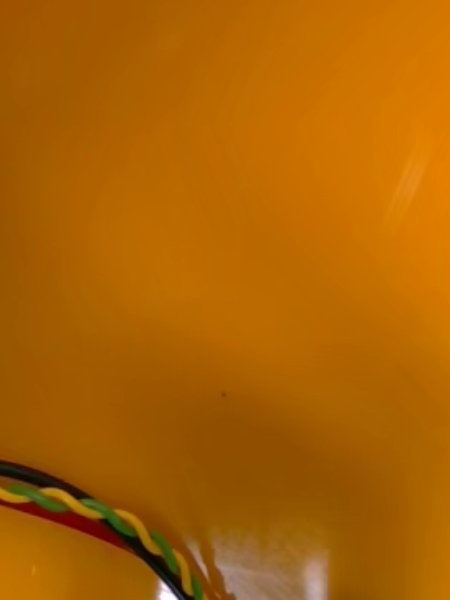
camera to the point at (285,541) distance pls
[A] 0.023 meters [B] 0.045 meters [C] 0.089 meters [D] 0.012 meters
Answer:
C
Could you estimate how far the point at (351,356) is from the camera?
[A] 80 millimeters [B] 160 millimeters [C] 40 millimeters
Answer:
A
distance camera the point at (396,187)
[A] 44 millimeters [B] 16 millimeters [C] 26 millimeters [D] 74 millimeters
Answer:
D
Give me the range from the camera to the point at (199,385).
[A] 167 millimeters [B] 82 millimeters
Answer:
B
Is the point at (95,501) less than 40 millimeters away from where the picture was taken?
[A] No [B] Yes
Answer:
A
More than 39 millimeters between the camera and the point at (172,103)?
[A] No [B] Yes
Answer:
B
